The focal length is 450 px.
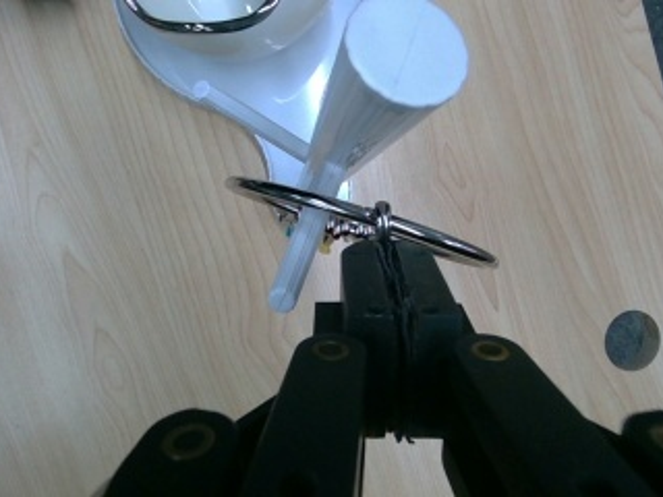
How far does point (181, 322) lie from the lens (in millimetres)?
318

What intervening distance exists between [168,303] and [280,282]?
24.9 centimetres

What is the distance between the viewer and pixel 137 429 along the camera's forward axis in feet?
1.038

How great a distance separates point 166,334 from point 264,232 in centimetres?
9.8

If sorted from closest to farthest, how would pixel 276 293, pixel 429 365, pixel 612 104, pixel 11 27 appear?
pixel 429 365 → pixel 276 293 → pixel 11 27 → pixel 612 104

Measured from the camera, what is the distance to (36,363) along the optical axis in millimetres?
309

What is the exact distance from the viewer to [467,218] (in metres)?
0.337

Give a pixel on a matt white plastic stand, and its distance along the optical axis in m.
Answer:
[392,98], 0.067 m

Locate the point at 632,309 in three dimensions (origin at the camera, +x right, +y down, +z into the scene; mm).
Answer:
(243, 49, 354)

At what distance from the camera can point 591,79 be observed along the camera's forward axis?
13.54 inches

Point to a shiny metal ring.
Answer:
(361, 220)

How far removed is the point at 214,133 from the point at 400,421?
27.8 centimetres

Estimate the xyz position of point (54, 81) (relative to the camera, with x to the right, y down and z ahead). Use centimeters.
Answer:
(-18.5, -11.2, 30.5)

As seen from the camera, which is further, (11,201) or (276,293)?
(11,201)

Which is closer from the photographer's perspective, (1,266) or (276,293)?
(276,293)

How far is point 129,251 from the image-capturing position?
313 mm

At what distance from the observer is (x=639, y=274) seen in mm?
354

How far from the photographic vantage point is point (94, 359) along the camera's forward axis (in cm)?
31.3

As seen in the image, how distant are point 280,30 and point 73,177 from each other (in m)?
0.171
